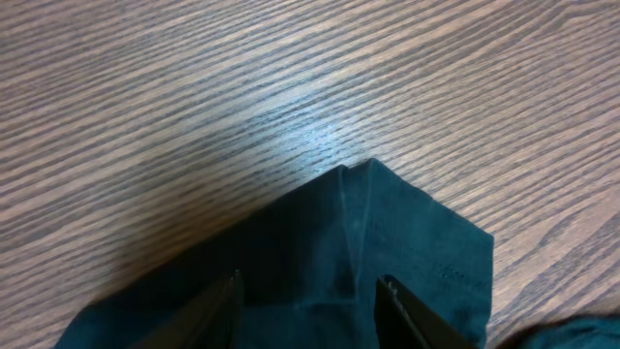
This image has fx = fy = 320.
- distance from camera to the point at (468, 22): 14.0cm
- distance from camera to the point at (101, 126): 11.8cm
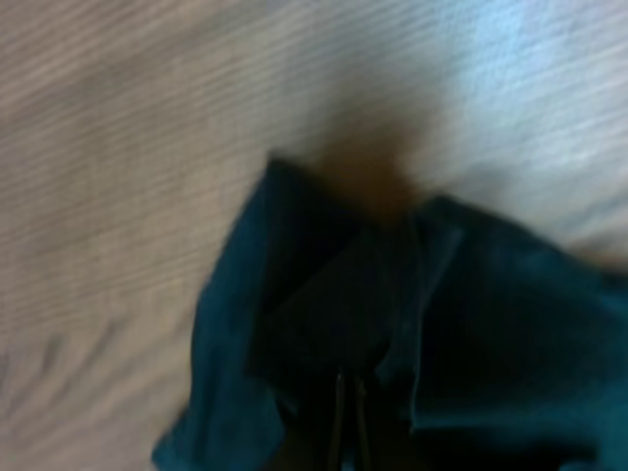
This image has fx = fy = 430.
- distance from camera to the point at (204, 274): 17.2cm
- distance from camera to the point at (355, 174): 14.7cm
